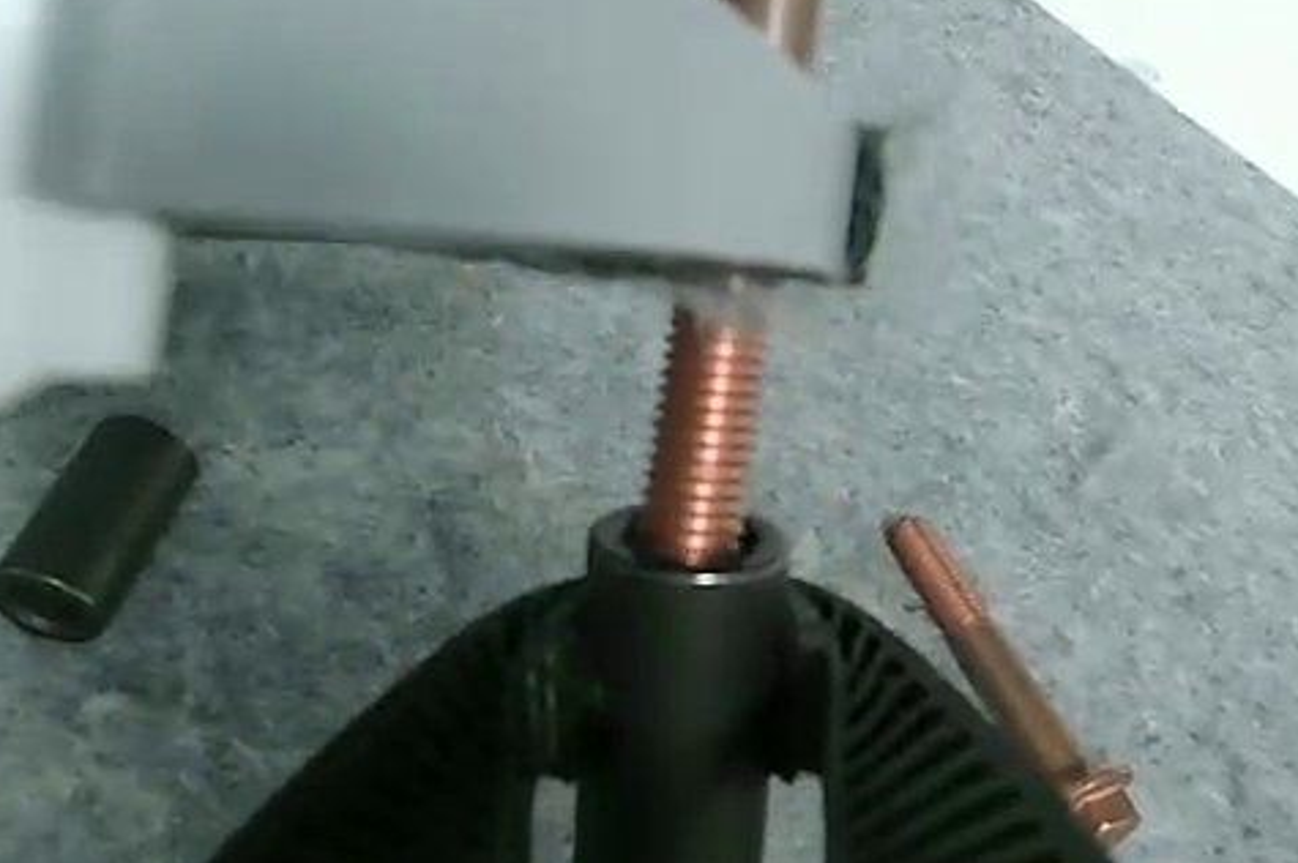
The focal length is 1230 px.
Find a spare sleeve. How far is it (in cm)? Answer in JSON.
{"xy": [94, 522], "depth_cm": 19.1}
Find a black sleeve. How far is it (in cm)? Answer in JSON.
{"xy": [679, 733], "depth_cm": 11.4}
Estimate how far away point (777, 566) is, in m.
0.116
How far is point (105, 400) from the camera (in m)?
0.220
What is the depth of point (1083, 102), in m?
0.431
